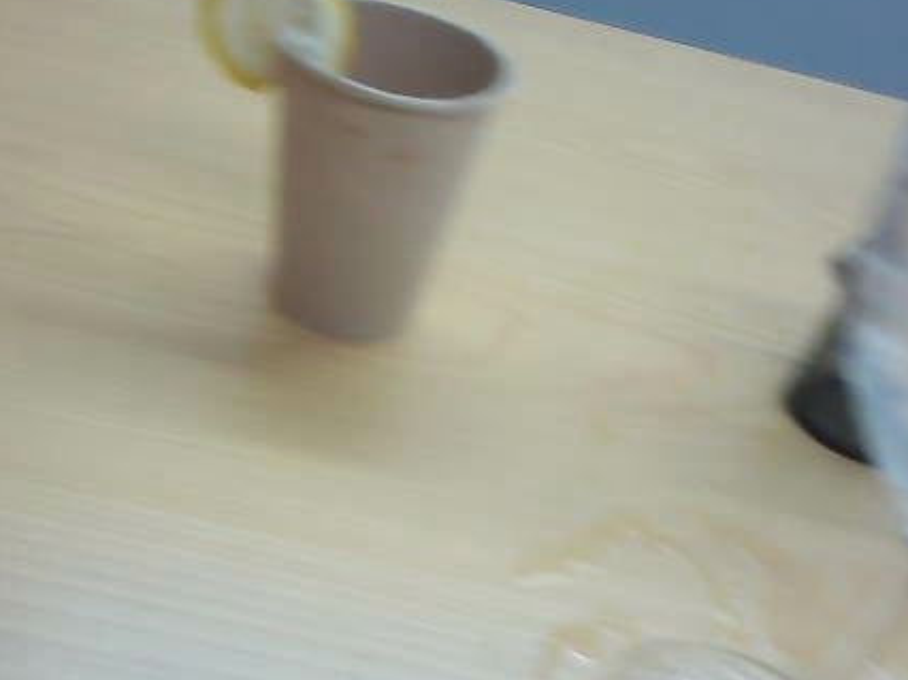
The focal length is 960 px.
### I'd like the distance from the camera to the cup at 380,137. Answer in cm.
27.1 cm

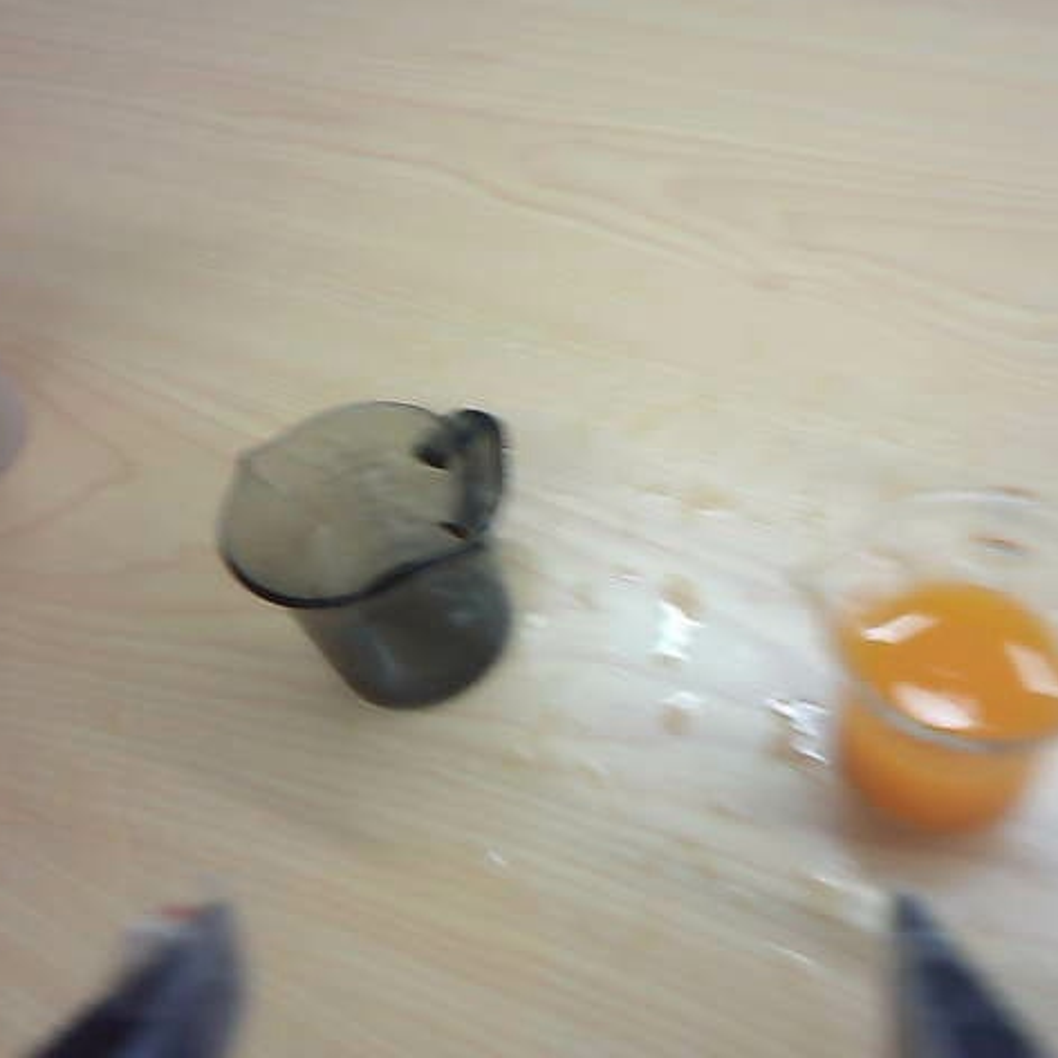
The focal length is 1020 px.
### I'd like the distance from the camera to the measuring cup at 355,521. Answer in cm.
24.7 cm

